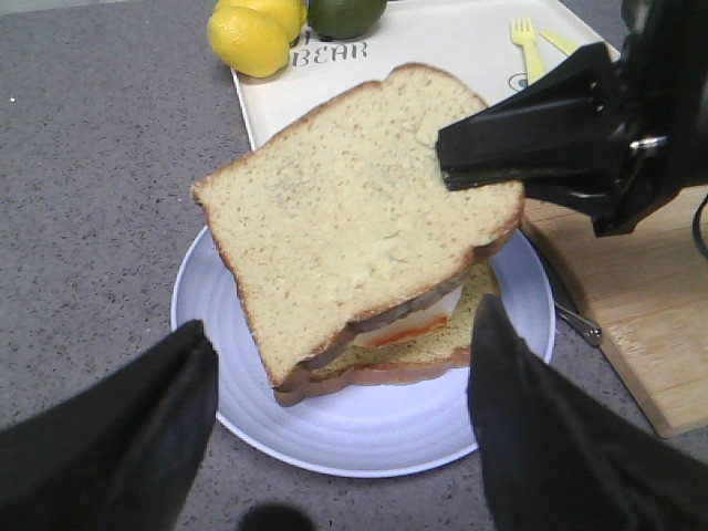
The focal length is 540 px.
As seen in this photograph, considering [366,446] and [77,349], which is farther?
[77,349]

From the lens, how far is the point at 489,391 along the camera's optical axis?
0.344 ft

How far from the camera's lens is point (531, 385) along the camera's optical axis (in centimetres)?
9.0

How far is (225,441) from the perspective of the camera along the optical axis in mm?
293

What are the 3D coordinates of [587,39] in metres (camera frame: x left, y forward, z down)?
(-0.244, 0.573, -0.211)

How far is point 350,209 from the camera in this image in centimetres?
24.4

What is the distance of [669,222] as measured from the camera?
0.385 m

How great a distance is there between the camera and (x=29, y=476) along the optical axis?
0.062 m

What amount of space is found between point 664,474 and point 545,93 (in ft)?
0.624

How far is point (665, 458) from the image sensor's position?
69 mm

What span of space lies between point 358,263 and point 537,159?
0.279 ft

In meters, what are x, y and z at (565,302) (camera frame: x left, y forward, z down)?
(-0.137, 0.354, 0.040)

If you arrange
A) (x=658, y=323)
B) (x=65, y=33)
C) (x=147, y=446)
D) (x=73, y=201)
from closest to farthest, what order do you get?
(x=147, y=446) → (x=658, y=323) → (x=73, y=201) → (x=65, y=33)

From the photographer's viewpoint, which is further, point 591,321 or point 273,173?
point 591,321

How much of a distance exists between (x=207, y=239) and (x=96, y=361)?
3.79 inches

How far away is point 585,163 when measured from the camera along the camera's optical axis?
0.217m

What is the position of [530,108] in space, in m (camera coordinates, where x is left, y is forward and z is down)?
(-0.074, 0.231, -0.056)

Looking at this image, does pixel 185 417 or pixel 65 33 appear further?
pixel 65 33

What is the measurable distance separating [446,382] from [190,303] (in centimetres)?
15.8

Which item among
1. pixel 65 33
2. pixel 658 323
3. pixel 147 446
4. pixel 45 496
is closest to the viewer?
pixel 45 496

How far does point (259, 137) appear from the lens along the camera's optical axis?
46.3 cm

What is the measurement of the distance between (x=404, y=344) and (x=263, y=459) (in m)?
0.097

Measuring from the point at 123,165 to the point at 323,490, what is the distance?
0.991ft
